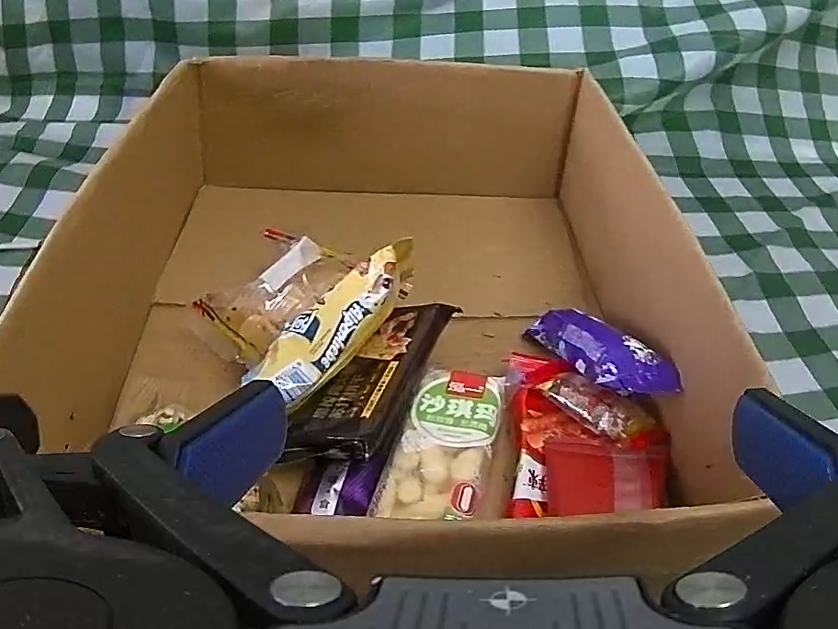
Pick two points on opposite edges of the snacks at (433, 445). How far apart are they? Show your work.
True size ≈ 3.8 cm
Opposite edges: (402, 434), (489, 465)
Size in pixels = √((489 − 402)² + (465 − 434)²) = 92 px
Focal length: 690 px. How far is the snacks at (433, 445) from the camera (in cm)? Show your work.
Depth = focal length × true size / size in pixels = 690 × 3.8 / 92 = 28.5 cm
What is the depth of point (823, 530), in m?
0.064
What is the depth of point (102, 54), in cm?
57.8
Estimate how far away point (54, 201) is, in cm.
46.1
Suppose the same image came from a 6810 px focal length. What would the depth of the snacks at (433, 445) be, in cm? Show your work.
Depth = focal length × true size / size in pixels = 6810 × 3.8 / 92 = 281.3 cm
